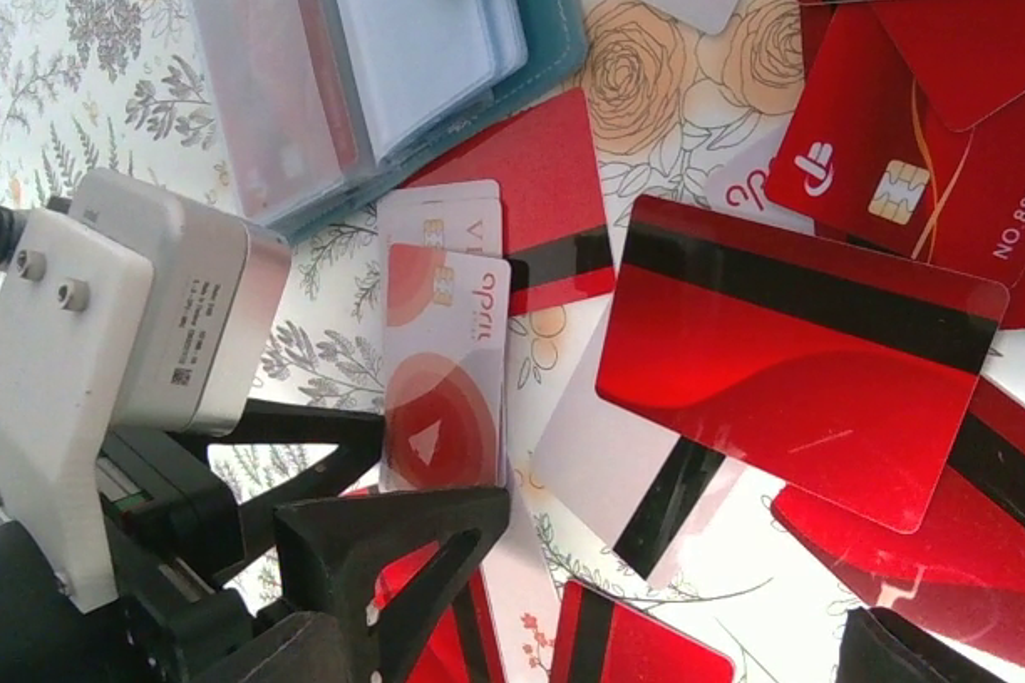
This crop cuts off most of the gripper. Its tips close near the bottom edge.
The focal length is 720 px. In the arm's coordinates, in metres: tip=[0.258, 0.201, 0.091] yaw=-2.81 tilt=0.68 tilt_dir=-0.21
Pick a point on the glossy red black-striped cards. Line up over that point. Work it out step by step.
Glossy red black-striped cards: pixel (801, 347)
Spot straight below the gripper: (815, 509)
Offset right in the picture ≈ -0.003 m
Offset up in the picture ≈ 0.037 m
Picture right, in the arm's axes = (cos(yaw), sin(yaw)) = (cos(-2.81), sin(-2.81)) = (-0.946, -0.326)
Picture up, in the arm's axes = (-sin(yaw), cos(yaw)) = (0.326, -0.946)
Move = offset right × picture right + offset up × picture up = -0.003 × (-0.946, -0.326) + 0.037 × (0.326, -0.946) = (0.015, -0.034) m
Target = tip + move = (0.258, 0.201) + (0.015, -0.034) = (0.273, 0.167) m
Distance to move = √(0.015² + (-0.034)²) = 0.037 m
Lined up already (within 0.02 m)? 0.037 ≥ 0.02, so no
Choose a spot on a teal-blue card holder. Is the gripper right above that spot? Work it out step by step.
Teal-blue card holder: pixel (374, 87)
Spot straight below the gripper: (815, 509)
Offset right in the picture ≈ -0.126 m
Offset up in the picture ≈ 0.112 m
Picture right, in the arm's axes = (cos(yaw), sin(yaw)) = (cos(-2.81), sin(-2.81)) = (-0.946, -0.326)
Picture up, in the arm's axes = (-sin(yaw), cos(yaw)) = (0.326, -0.946)
Move = offset right × picture right + offset up × picture up = -0.126 × (-0.946, -0.326) + 0.112 × (0.326, -0.946) = (0.156, -0.065) m
Target = tip + move = (0.258, 0.201) + (0.156, -0.065) = (0.414, 0.136) m
Distance to move = √(0.156² + (-0.065)²) = 0.169 m
Lined up (within 0.02 m)? 0.169 ≥ 0.02, so no
